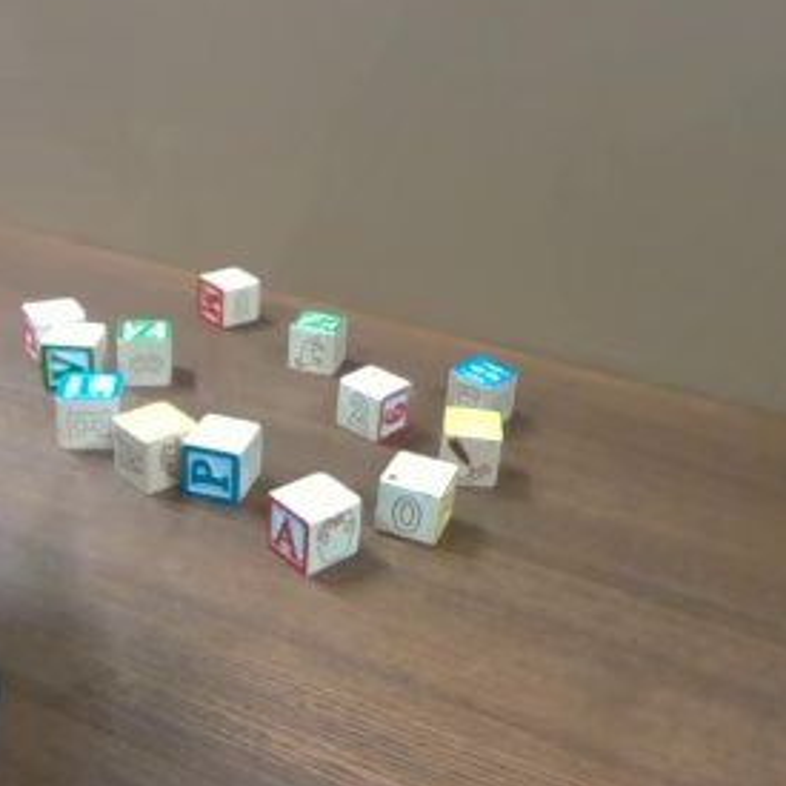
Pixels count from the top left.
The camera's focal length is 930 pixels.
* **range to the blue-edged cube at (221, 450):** 434 mm
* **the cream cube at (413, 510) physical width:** 35 mm
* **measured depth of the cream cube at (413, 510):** 426 mm
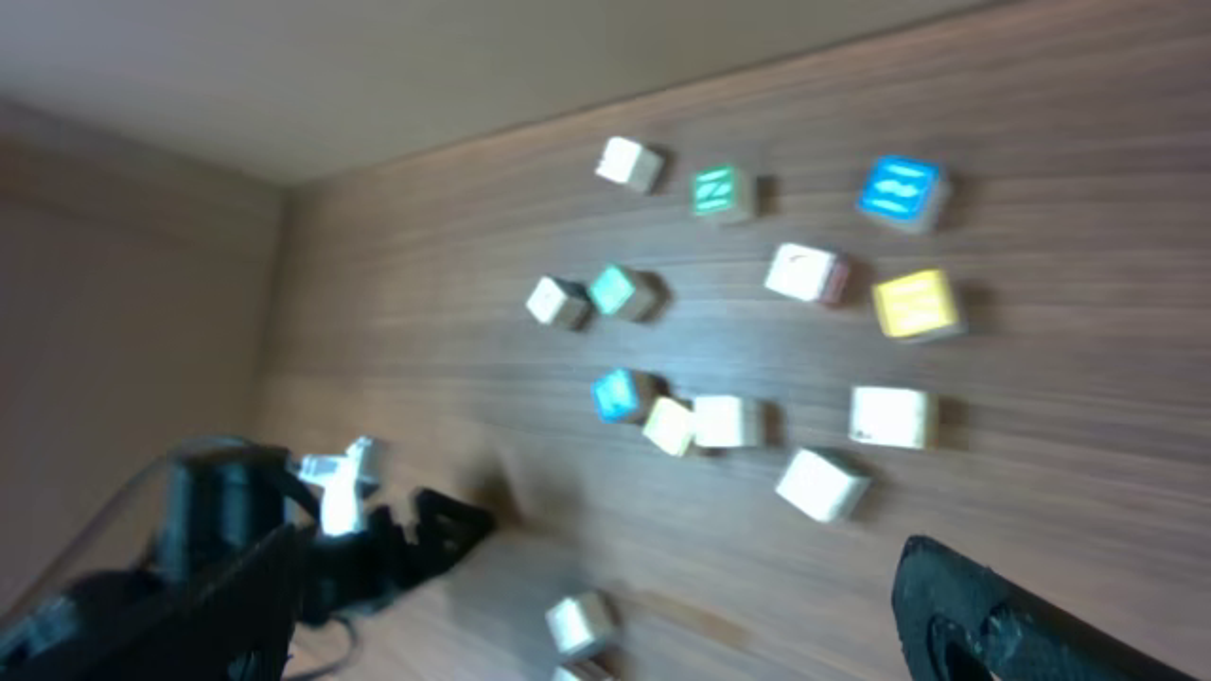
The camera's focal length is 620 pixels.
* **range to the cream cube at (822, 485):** 331 mm
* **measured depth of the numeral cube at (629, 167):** 450 mm
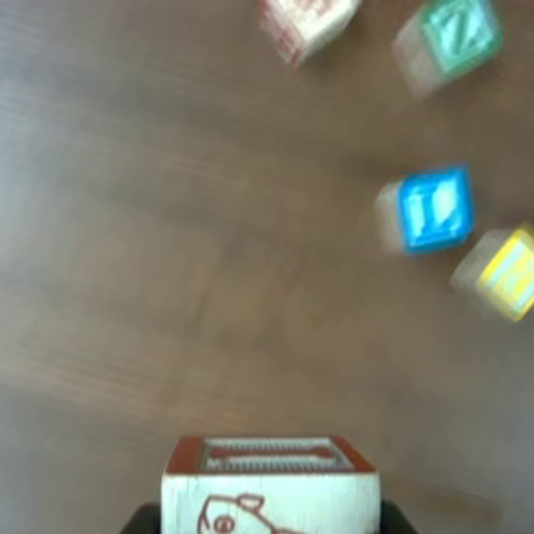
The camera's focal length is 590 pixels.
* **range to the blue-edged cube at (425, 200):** 265 mm
